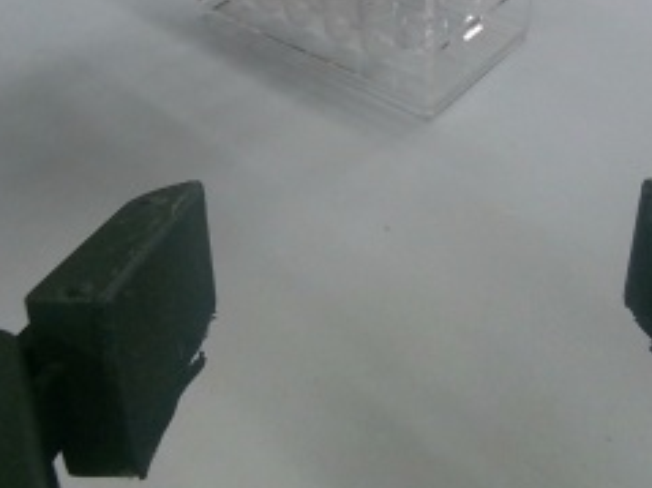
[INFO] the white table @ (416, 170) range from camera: 0.23 metres.
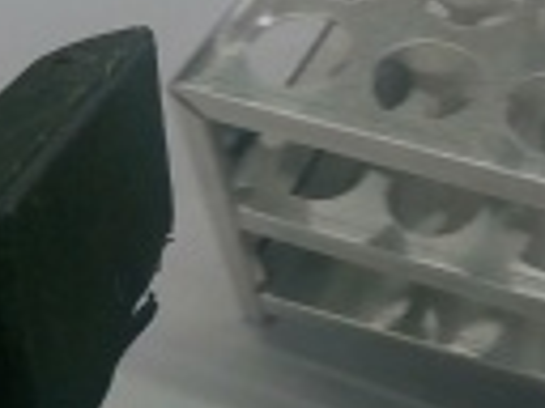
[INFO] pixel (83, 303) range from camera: 0.09 metres.
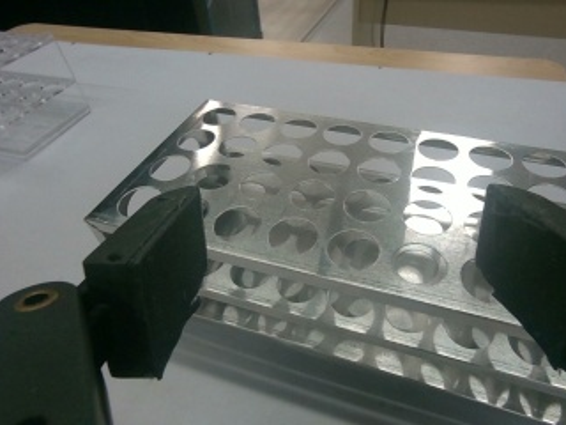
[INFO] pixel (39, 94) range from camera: 0.35 metres.
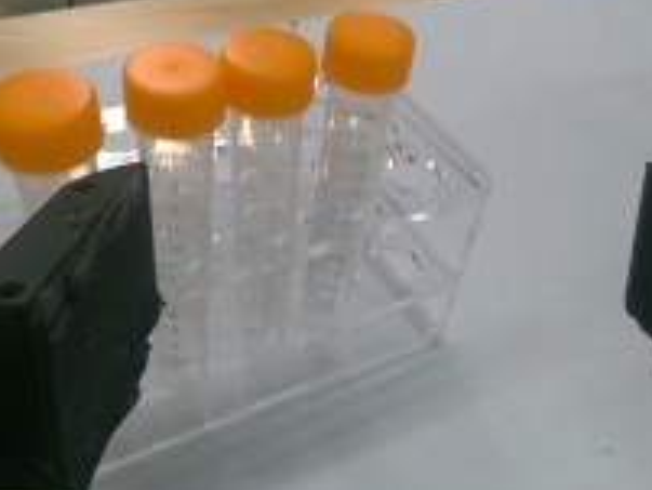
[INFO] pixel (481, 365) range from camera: 0.25 metres.
